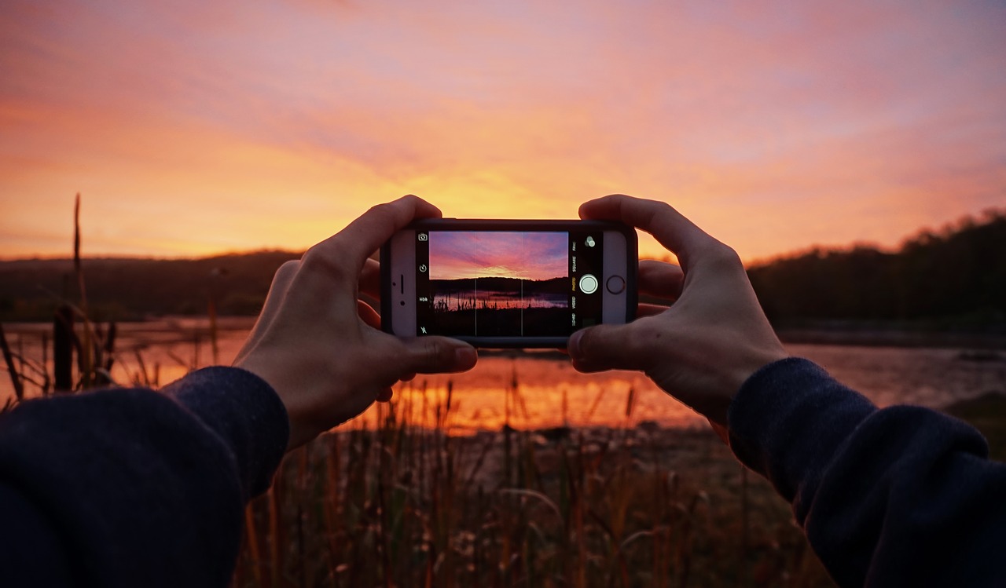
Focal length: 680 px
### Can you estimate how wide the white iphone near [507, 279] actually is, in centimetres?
I'd put it at 7 cm.

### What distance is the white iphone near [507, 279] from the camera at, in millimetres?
That's 382 mm.

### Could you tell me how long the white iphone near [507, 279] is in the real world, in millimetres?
I make the white iphone near [507, 279] about 142 mm.

